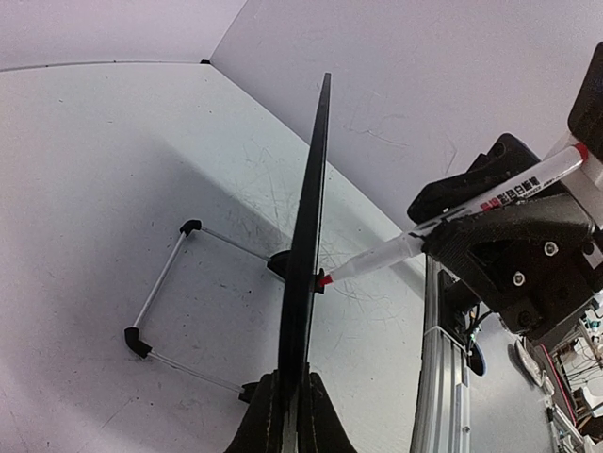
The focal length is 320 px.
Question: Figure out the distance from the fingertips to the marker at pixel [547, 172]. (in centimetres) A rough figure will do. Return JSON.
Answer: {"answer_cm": 13}

